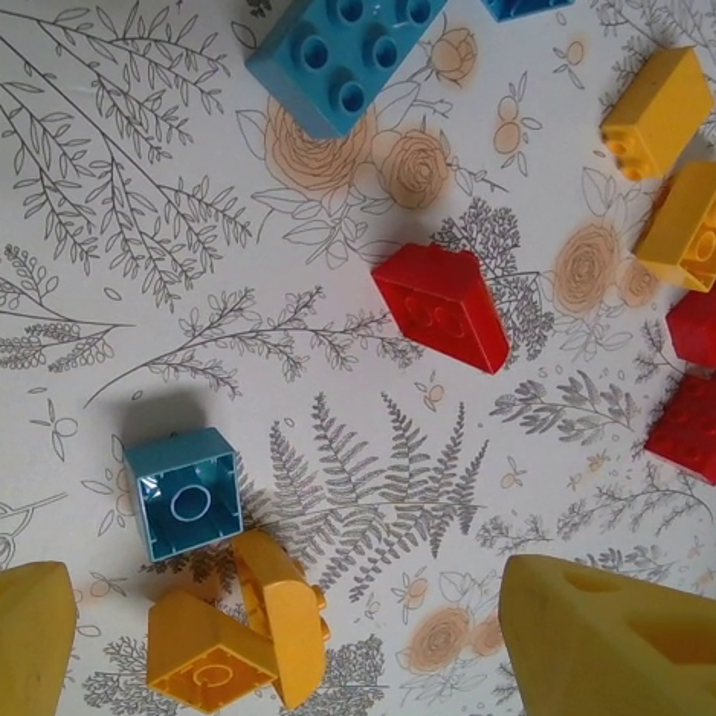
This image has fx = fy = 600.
Q1. Suppose the yellow brick located at (664, 103) gets nudged to the right in the picture; would it end up more centred?
A: yes
B: no
A1. B

Q2. After trading the spots of the yellow brick located at (664, 103) and the red lego located at (434, 290), which way would the yellow brick located at (664, 103) have moved in the picture, left or right?
A: left
B: right
A2. A

Q3. If the camera rolled a full turn around its lens axis, which side of the image would the flowered table cover located at (67, 248) be on, left or right?
A: left
B: right
A3. A

